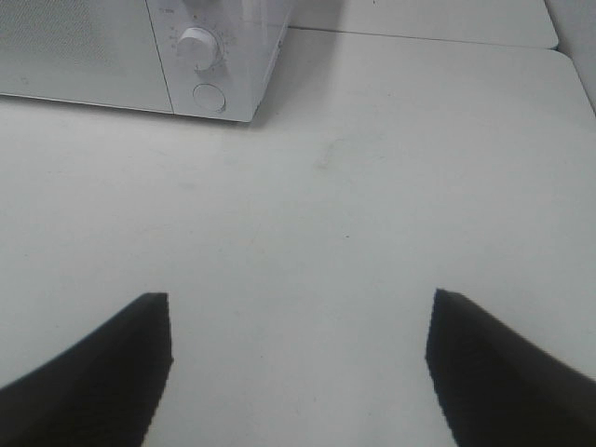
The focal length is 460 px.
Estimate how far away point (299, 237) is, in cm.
44.0
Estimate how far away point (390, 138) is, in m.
0.533
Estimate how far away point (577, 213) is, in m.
0.461
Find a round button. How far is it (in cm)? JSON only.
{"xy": [209, 98], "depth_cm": 50.9}
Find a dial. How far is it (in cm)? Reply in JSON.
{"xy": [199, 50], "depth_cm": 44.7}
